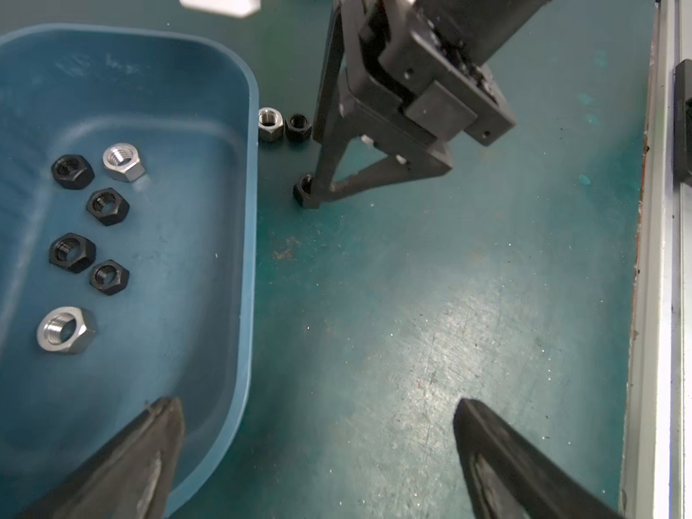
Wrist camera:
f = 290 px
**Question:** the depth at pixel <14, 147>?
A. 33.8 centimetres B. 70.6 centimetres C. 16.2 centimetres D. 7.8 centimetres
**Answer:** C.

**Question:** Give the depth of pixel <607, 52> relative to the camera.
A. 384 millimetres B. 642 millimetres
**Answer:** A.

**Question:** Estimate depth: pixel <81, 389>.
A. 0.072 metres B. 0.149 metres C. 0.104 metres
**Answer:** B.

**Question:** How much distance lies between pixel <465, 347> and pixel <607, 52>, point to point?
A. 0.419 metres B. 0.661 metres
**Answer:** A.

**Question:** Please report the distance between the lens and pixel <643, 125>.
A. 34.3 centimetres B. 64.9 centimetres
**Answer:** A.

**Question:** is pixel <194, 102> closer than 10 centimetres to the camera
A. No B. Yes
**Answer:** A.

